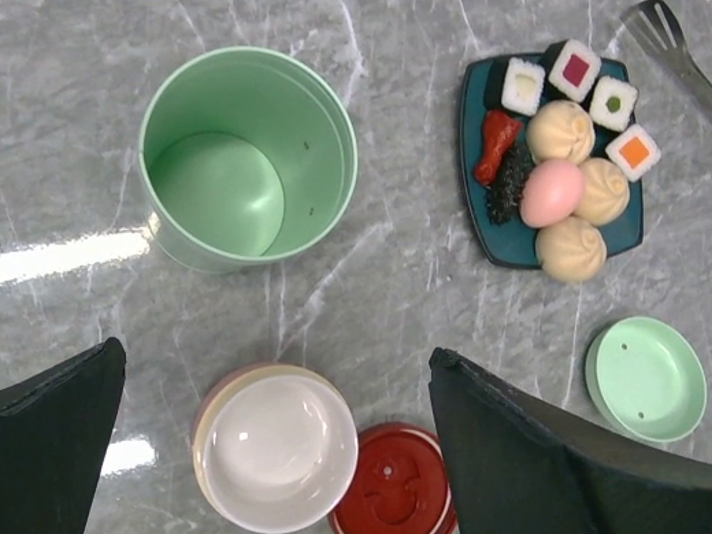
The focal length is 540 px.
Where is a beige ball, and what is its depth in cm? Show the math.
Position in the image: (570, 248)
Edge pixels: (558, 223), (584, 280)
Apparent size = sqrt((584 - 558)^2 + (280 - 223)^2) = 63 px
True size: about 5.3 cm
Depth = focal length * true size / apparent size = 540 * 5.3 / 63 = 45.4 cm
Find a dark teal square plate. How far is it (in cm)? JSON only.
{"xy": [510, 243], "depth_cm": 45.4}
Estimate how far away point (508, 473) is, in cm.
9.4
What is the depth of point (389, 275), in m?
0.45
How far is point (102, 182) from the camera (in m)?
0.39
